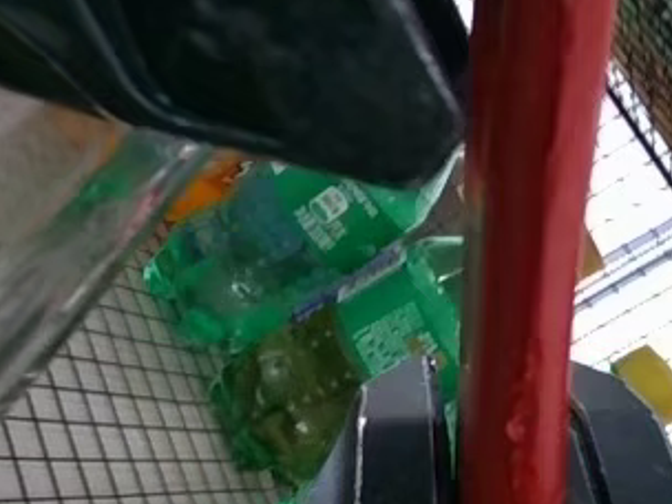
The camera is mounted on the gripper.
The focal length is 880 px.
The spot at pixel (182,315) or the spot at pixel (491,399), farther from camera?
The spot at pixel (182,315)
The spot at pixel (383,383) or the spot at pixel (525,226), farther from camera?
The spot at pixel (383,383)
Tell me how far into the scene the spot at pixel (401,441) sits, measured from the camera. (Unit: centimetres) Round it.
7 cm
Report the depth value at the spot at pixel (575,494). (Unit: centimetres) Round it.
7 cm
